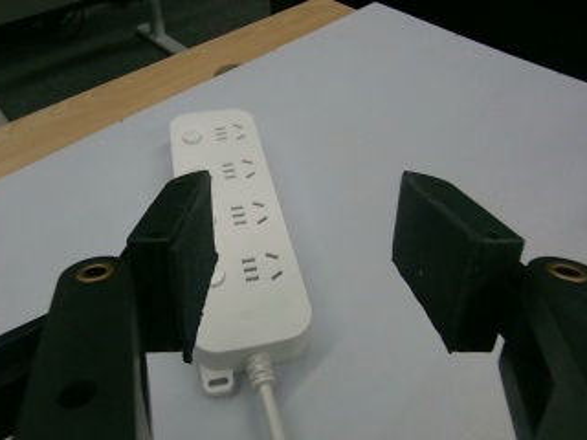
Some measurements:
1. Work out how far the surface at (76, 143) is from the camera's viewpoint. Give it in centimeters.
Around 34.1 cm.
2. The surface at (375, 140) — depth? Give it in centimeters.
I'd say 36.4 cm.
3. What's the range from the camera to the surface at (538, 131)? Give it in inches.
15.1 in.
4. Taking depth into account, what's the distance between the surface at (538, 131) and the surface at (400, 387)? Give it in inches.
I'd say 11.6 in.
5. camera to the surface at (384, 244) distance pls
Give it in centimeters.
28.9 cm from the camera.
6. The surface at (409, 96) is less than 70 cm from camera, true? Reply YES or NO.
YES.
